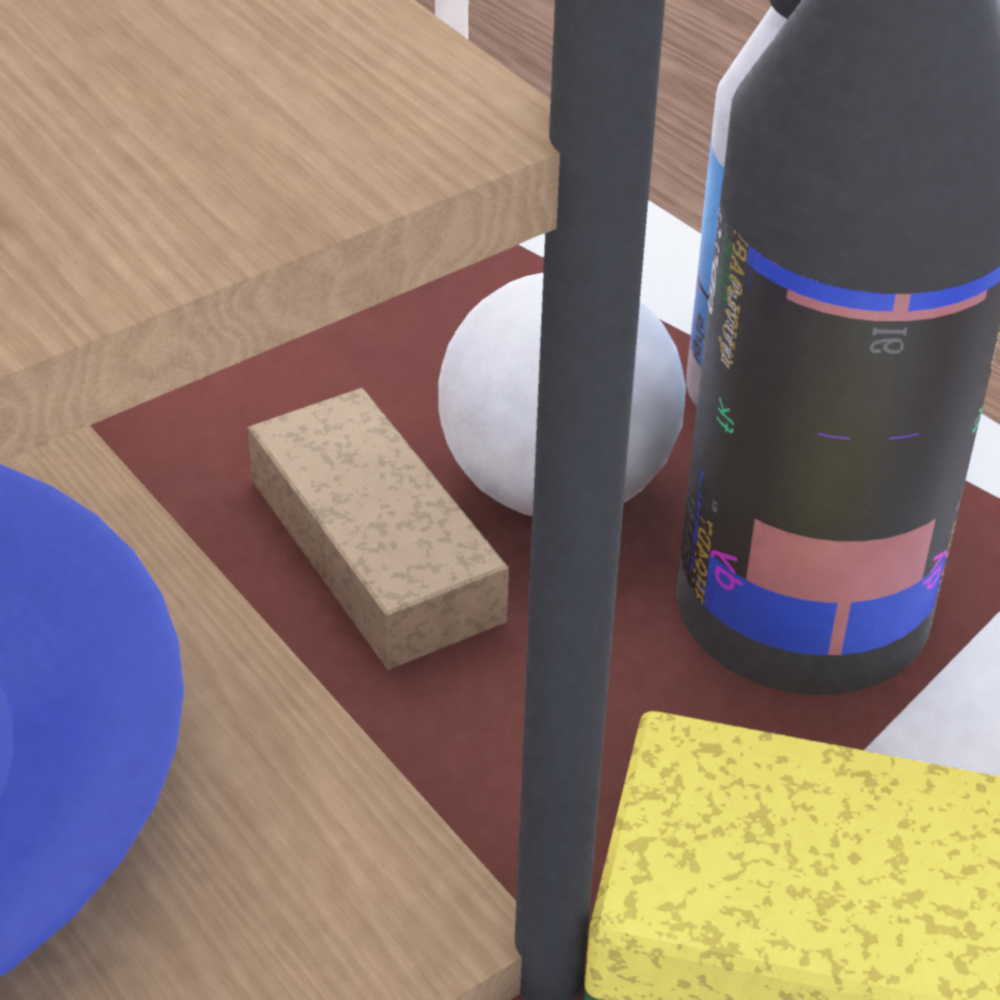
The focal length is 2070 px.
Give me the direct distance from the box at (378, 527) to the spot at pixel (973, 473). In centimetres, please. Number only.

17.5

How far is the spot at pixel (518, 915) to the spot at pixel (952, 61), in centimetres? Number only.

19.9

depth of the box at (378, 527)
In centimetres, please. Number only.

53.8

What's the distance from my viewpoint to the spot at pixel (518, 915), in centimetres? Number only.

44.3

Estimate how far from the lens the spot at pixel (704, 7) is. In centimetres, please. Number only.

217.4

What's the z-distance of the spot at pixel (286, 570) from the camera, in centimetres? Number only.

55.6

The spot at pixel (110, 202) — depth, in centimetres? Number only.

29.8

